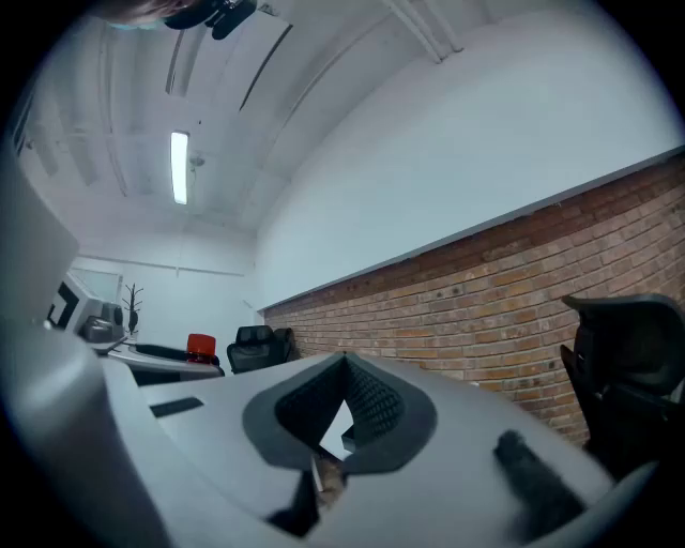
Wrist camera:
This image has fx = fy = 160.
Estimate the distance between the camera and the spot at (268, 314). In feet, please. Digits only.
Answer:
8.7
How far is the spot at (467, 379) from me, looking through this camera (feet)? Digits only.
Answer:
1.9
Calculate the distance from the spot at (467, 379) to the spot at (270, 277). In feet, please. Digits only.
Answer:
8.0
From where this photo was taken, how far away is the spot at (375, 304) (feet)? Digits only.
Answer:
3.4
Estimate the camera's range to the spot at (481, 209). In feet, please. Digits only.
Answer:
1.7
